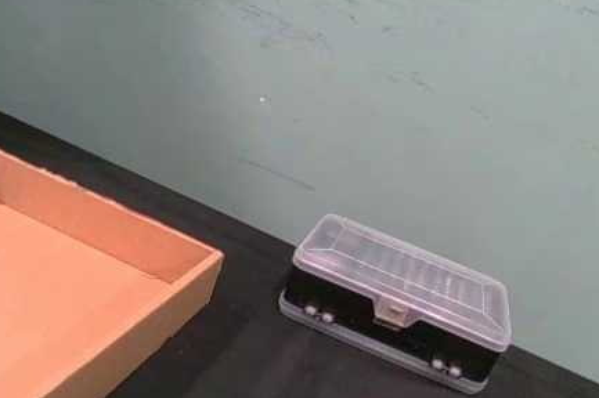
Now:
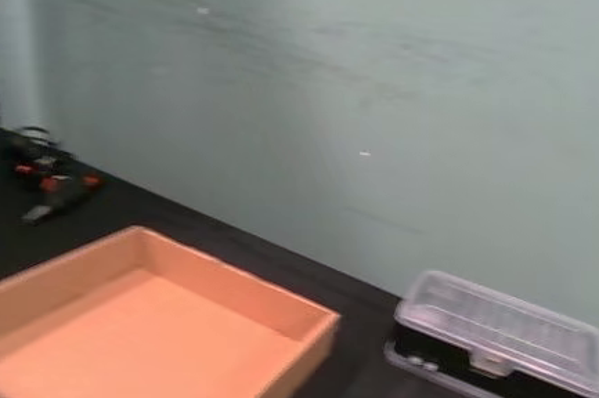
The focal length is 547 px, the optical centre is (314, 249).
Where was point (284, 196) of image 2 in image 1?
[170, 142]
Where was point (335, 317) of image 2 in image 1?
[219, 256]
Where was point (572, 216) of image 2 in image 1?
[471, 177]
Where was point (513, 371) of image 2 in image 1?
[418, 321]
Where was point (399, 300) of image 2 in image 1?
[292, 247]
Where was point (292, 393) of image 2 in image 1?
[162, 343]
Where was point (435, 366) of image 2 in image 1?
[330, 317]
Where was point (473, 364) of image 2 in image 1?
[375, 314]
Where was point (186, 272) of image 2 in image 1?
[35, 199]
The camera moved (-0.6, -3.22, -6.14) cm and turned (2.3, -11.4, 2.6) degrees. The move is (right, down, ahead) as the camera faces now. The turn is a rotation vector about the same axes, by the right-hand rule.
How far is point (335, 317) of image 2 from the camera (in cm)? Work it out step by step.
Same point in image 1: (219, 256)
Lens distortion: small
Corrected for the turn = (219, 256) rotated by (-2.3, 11.4, -2.6) degrees = (330, 280)
Disparity in y = 280 - 317 = -37 px
Pixels from centre = 280 - 249 = 31 px
Depth = (focal length · move down - pixels from centre · move ahead) / disparity = (547 · (-3.22) - 31 · (-6.14)) / (-37) = (-1761.34 - (-190.34)) / (-37) = -1571 / (-37) = 42.5 cm
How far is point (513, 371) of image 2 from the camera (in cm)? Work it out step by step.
Same point in image 1: (418, 321)
Lens distortion: small
Corrected for the turn = (418, 321) rotated by (-2.3, 11.4, -2.6) degrees = (542, 341)
Disparity in y = 341 - 371 = -30 px
Pixels from centre = 341 - 249 = 92 px
Depth = (focal length · move down - pixels from centre · move ahead) / disparity = (547 · (-3.22) - 92 · (-6.14)) / (-30) = (-1761.34 - (-564.88)) / (-30) = -1196.46 / (-30) = 39.9 cm
